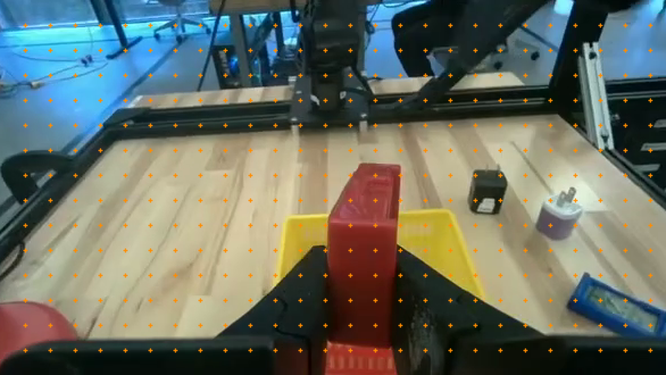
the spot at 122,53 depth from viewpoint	3.96 metres
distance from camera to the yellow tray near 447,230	0.33 metres
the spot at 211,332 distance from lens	0.31 metres
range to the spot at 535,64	2.86 metres
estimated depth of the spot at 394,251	0.08 metres
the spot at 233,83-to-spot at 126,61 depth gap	1.45 metres
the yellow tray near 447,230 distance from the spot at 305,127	0.32 metres
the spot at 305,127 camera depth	0.58 metres
